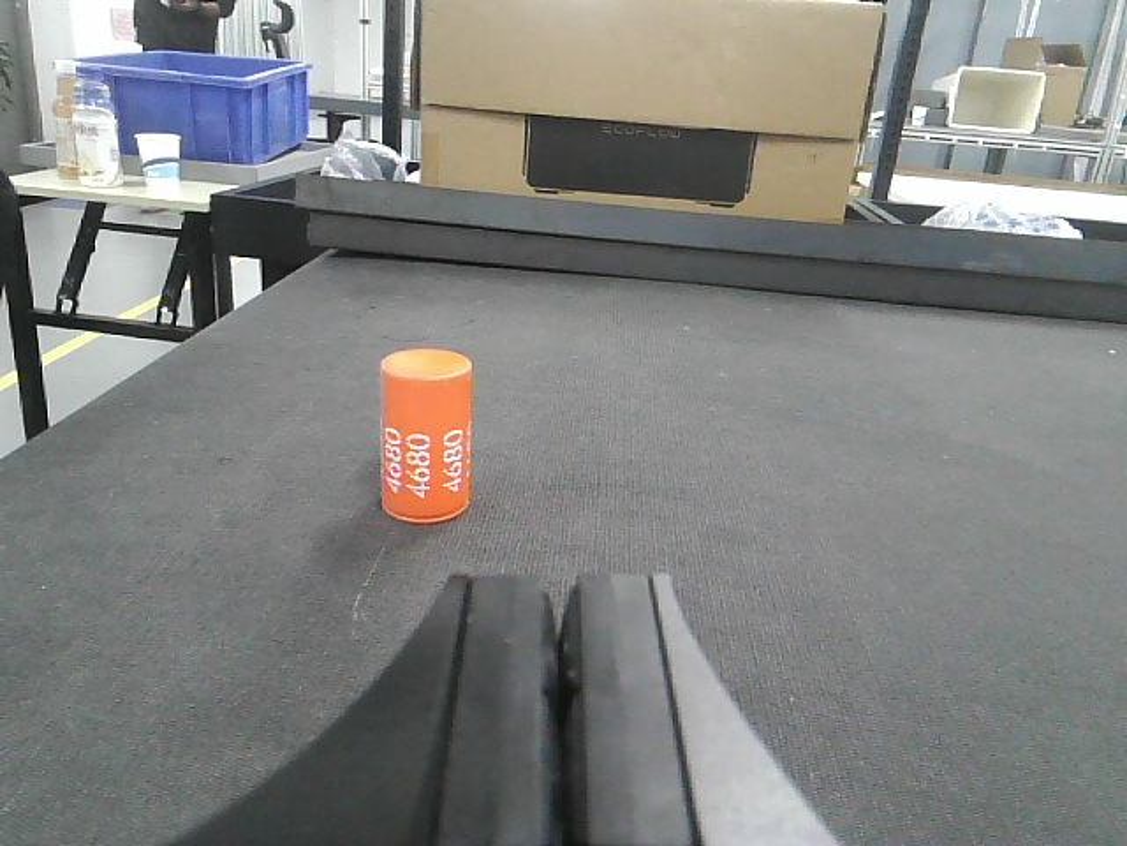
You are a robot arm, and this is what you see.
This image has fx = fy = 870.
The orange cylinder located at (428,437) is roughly 0.044 m across.
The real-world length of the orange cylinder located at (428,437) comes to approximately 0.090 m.
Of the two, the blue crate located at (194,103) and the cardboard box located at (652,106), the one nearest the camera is the cardboard box.
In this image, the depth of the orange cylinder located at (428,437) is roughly 0.426 m.
